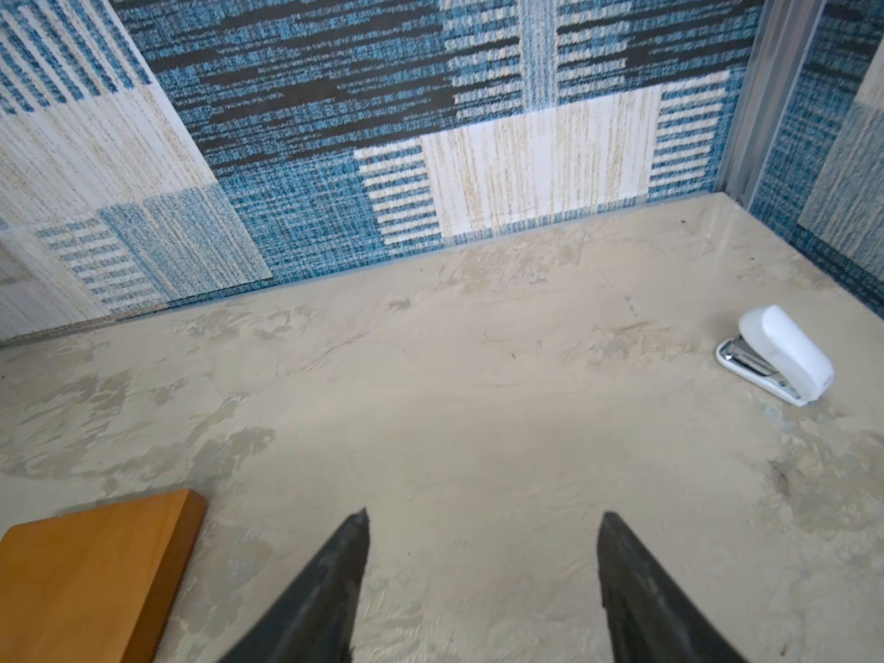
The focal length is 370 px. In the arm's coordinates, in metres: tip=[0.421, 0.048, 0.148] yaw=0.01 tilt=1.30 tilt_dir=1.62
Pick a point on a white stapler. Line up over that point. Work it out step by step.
White stapler: pixel (779, 355)
Going straight down, the gripper lands at: (519, 648)
Error right in the image ≈ 0.176 m
Error up in the image ≈ 0.123 m
Image right, in the arm's axes = (cos(yaw), sin(yaw)) = (cos(0.01), sin(0.01)) = (1.000, 0.010)
Image up, in the arm's axes = (-sin(yaw), cos(yaw)) = (-0.010, 1.000)
Move = error right · image right + error up · image up = 0.176 · (1.000, 0.010) + 0.123 · (-0.010, 1.000) = (0.175, 0.125) m
New position = tip + move = (0.421, 0.048) + (0.175, 0.125) = (0.596, 0.173) m
Length of the move = √(0.175² + 0.125²) = 0.215 m
Lined up to begin with (within 0.02 m)? 0.215 ≥ 0.02, so no
